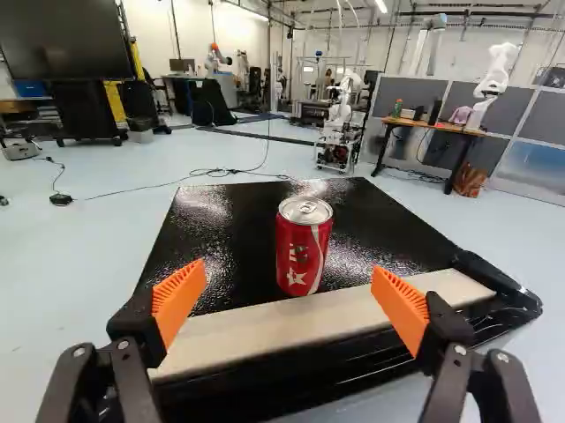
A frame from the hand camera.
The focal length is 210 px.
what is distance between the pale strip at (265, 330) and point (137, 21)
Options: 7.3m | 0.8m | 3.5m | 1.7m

7.3m

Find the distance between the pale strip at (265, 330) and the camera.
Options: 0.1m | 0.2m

0.2m

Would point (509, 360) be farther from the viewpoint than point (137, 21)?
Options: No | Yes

No

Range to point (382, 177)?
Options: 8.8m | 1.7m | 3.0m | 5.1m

3.0m

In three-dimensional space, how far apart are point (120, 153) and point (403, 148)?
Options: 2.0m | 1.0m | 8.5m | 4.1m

4.1m

